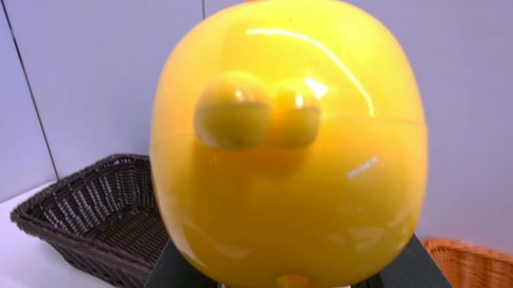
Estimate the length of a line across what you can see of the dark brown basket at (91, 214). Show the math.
Real size ~ 18.7 cm
Edge pixels: (69, 263), (129, 154)
Size in the image = sqrt((129 - 69)**2 + (263 - 154)**2) = 124 px
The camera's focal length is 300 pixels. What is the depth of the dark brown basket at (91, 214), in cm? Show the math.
Distance = focal length * real size / size in the image = 300 * 18.7 / 124 = 45.2 cm
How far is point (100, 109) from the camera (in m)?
0.517
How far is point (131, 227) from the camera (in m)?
0.481
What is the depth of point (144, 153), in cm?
51.7
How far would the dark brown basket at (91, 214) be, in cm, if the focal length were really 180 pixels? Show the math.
Distance = focal length * real size / size in the image = 180 * 18.7 / 124 = 27.1 cm
